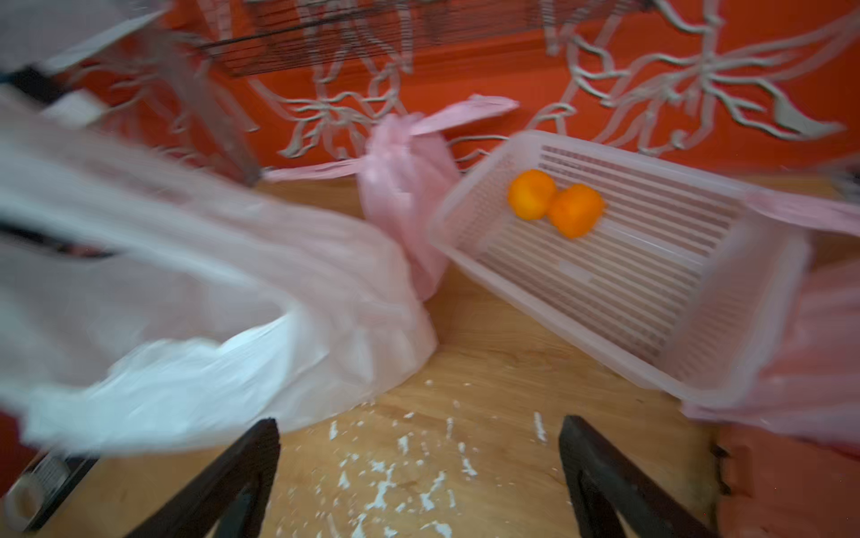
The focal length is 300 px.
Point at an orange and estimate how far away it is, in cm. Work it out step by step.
Location: (530, 193)
Endpoints: (511, 184), (550, 204)
Size in the image = √((550 - 511)² + (204 - 184)²) = 44 px
Actual size ≈ 6.7 cm
Depth = focal length × actual size / size in the image = 300 × 6.7 / 44 = 45.7 cm
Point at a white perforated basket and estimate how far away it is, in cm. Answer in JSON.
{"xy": [670, 292], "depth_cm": 39.5}
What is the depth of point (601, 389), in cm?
35.2
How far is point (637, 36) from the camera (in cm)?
42.7
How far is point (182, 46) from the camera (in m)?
0.625
